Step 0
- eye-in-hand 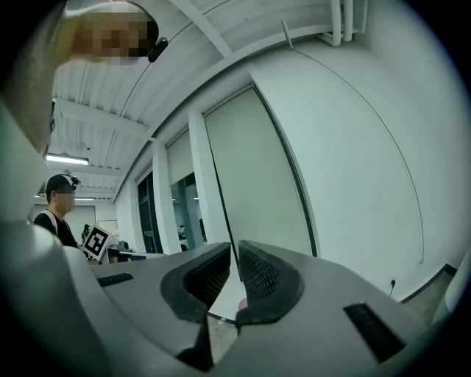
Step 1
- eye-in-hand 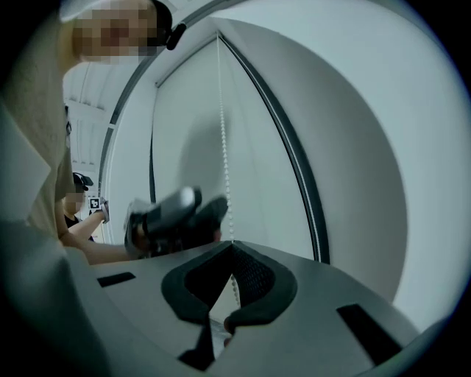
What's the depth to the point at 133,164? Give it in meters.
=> 0.53 m
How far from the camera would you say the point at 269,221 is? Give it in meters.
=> 0.30 m
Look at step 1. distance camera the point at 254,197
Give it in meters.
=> 0.32 m
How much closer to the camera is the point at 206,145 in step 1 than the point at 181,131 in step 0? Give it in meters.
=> 1.12 m
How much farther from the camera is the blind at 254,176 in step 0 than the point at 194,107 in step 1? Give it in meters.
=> 0.55 m
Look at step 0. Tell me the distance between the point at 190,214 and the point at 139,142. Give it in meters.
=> 1.66 m
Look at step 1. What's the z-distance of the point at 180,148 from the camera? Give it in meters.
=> 0.49 m
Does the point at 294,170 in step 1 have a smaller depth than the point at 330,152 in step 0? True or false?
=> true
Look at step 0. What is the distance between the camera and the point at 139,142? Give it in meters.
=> 1.63 m
